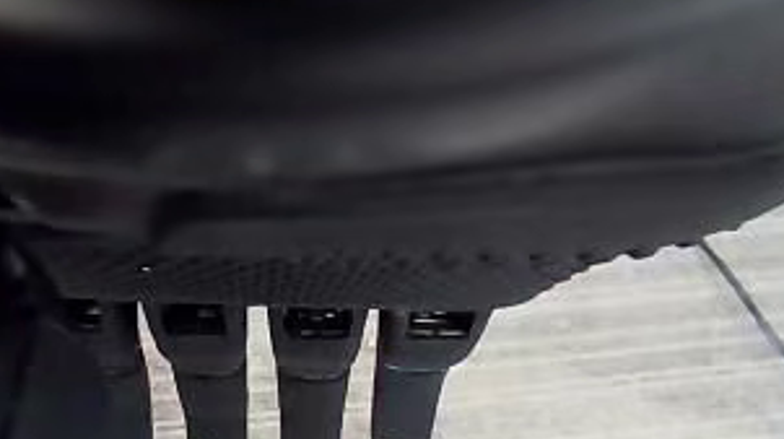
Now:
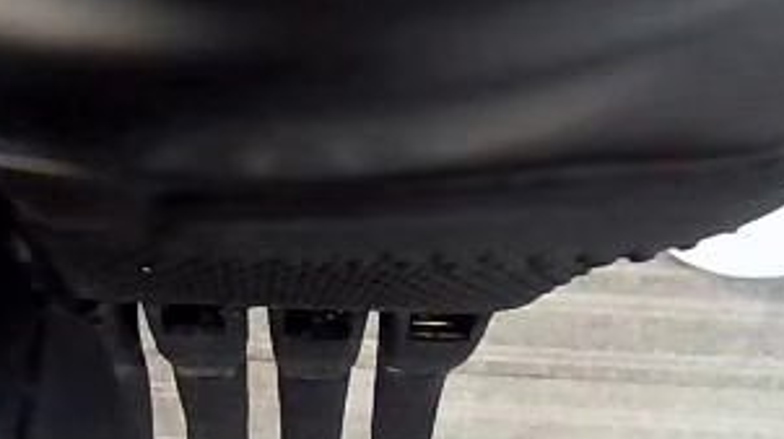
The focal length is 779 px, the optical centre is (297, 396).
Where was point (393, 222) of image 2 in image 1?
on the gripper
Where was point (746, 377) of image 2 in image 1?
hidden
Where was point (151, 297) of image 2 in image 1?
on the gripper
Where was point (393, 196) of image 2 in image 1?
on the gripper
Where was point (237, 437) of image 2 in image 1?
on the gripper
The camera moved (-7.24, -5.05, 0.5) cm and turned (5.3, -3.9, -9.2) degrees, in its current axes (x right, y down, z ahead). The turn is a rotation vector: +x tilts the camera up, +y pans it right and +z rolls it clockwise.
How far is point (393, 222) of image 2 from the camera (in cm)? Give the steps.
In image 1: it moves with the camera, so can't triangulate
Depth ≈ 7.0 cm
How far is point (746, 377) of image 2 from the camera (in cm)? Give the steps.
In image 1: hidden, so can't triangulate
Depth ≈ 68.7 cm
